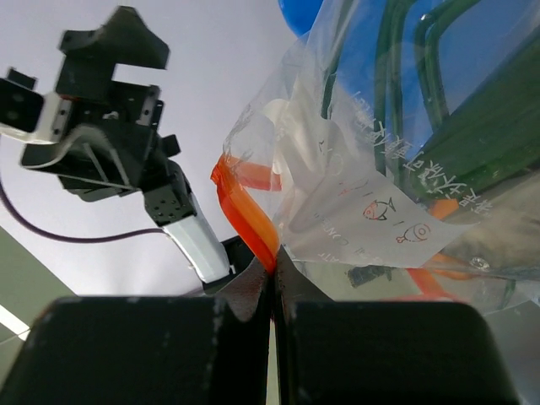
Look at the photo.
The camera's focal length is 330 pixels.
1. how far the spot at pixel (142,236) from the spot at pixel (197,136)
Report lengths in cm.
32.1 cm.
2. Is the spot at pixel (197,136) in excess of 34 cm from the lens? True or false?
True.
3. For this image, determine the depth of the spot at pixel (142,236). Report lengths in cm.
89.6 cm.
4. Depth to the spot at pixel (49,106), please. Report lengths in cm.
29.7 cm.
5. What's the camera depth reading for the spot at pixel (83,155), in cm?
28.2 cm.
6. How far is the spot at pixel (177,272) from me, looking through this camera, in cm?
98.0 cm.
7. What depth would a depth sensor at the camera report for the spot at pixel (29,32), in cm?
63.6 cm.
